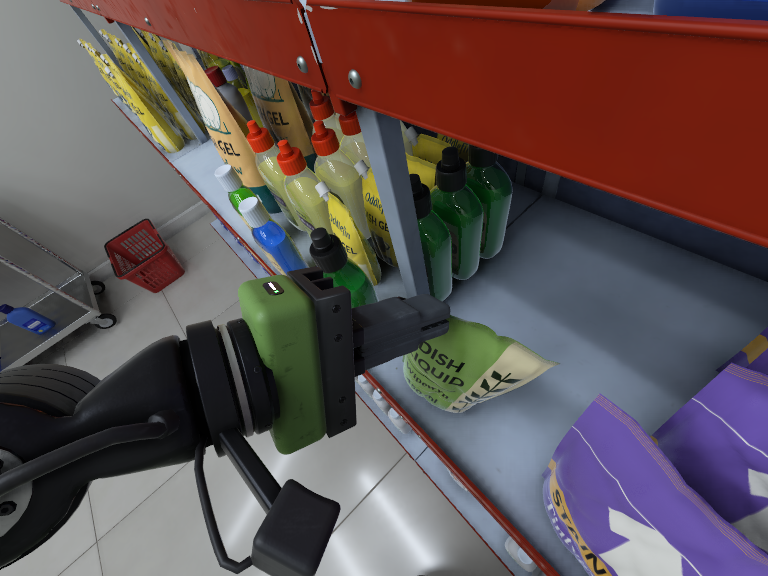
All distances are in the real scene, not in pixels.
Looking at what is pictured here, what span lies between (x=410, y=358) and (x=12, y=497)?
27.4 centimetres

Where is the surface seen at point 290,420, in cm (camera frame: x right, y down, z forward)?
(-5.1, 7.2, 17.8)

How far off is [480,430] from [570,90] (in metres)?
0.350

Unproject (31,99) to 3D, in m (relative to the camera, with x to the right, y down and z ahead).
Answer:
(-1.712, -0.915, 1.579)

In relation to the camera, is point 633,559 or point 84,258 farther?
point 84,258

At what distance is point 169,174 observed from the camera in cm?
211.7

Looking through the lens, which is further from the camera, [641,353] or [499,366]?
[641,353]

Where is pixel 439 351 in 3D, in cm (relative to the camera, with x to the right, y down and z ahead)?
(4.9, 5.6, 28.8)

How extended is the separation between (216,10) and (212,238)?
2189 mm

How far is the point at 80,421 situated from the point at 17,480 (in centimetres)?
2.3

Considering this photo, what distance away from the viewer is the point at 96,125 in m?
1.774

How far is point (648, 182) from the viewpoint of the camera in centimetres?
10.9

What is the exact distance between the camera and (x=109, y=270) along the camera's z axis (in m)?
2.168

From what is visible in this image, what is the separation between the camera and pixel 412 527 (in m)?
1.059

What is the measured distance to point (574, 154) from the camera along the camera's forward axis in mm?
122

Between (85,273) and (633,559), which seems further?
(85,273)

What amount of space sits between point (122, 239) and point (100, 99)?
2.555 ft

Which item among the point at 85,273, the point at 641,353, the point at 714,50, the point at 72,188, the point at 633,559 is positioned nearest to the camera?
the point at 714,50

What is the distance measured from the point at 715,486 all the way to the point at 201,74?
0.717 meters

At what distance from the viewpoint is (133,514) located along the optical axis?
1.268 m

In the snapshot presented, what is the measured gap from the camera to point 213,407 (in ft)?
0.468

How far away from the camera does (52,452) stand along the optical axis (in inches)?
4.28

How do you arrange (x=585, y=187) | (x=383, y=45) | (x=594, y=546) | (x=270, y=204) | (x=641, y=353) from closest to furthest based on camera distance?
(x=383, y=45)
(x=594, y=546)
(x=641, y=353)
(x=585, y=187)
(x=270, y=204)
